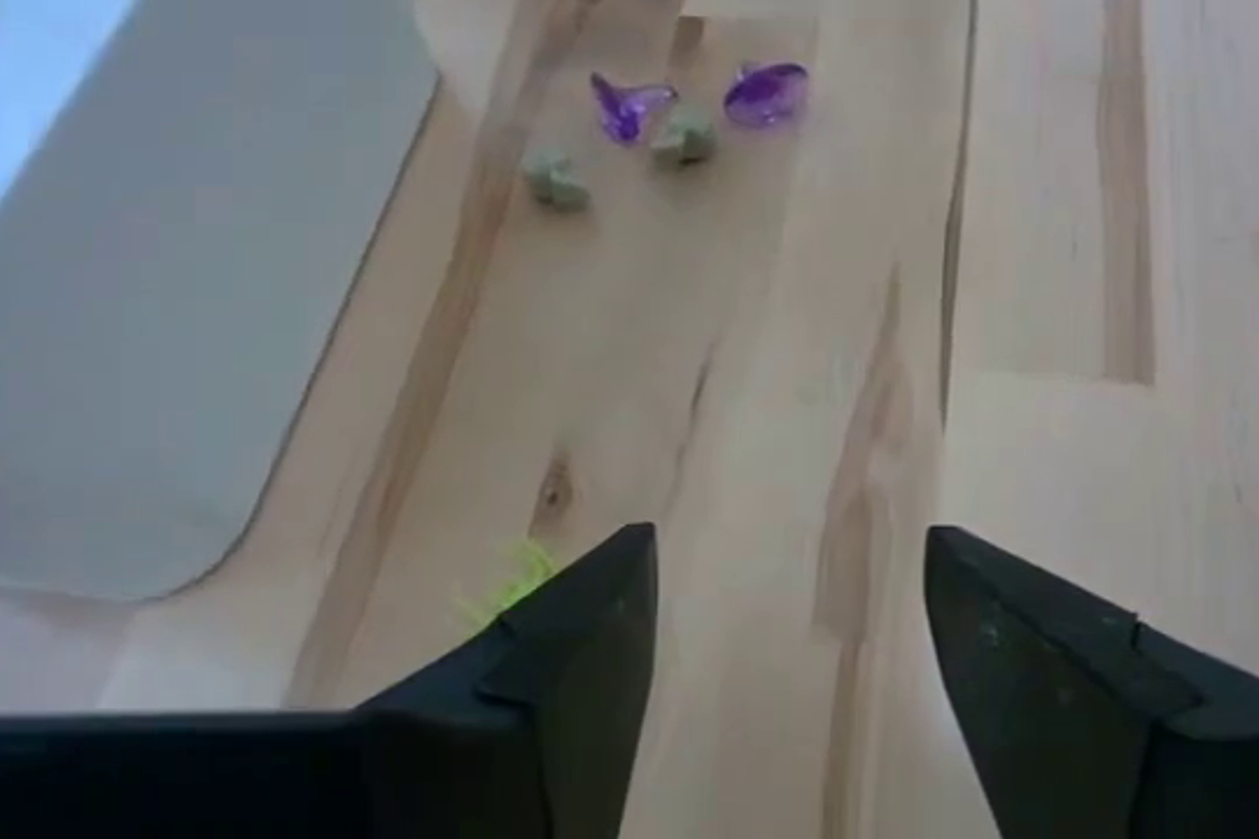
Moving the white cutting board near (197, 124) toward the tiny purple trinket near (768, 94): is that a move to the left or to the right in this view? Answer in JSON. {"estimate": "right"}
With an aperture of 1.8 in, is the gripper wide enough for the tiny purple trinket? Answer in JSON. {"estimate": true}
